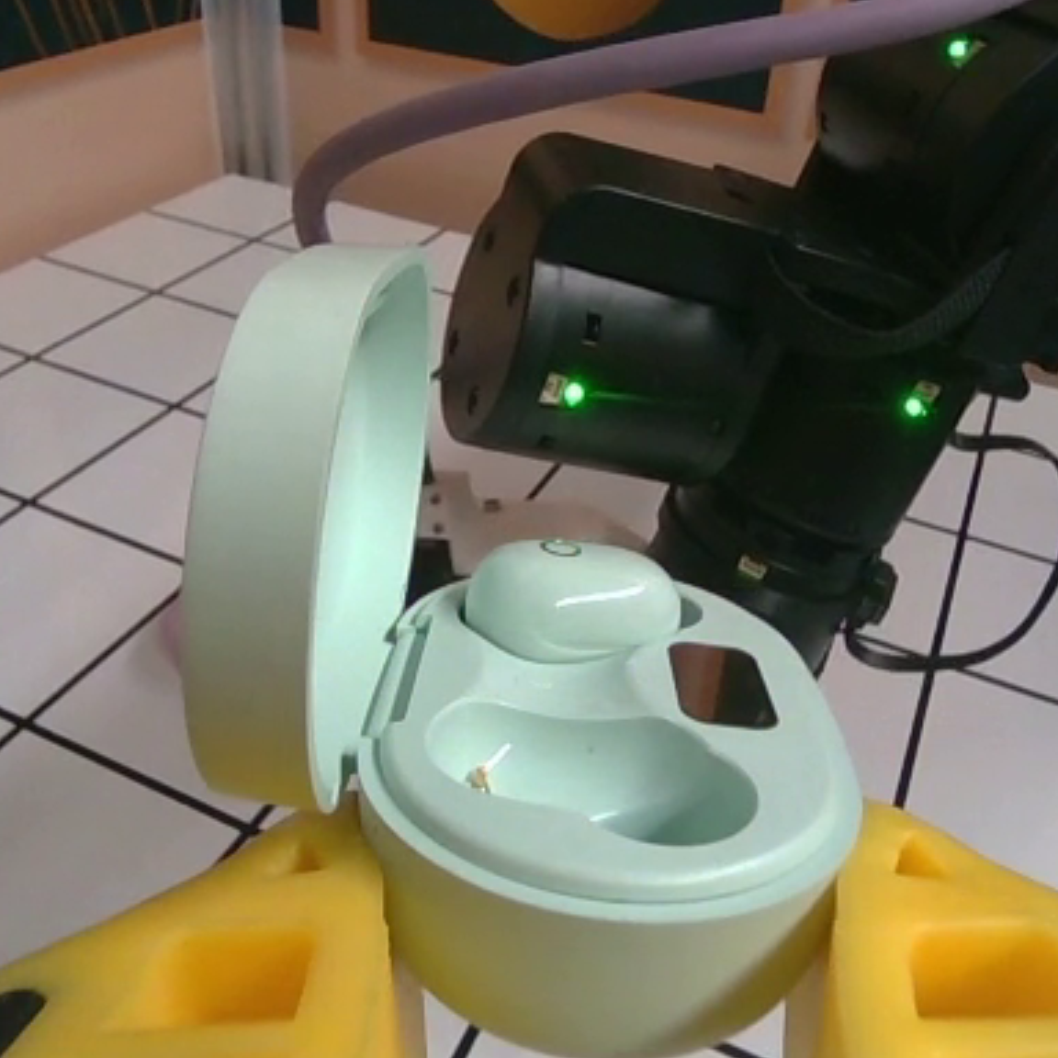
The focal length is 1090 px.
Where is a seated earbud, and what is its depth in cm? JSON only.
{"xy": [571, 599], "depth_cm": 10.0}
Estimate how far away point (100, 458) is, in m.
0.533
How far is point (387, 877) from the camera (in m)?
0.078
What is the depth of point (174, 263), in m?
0.722
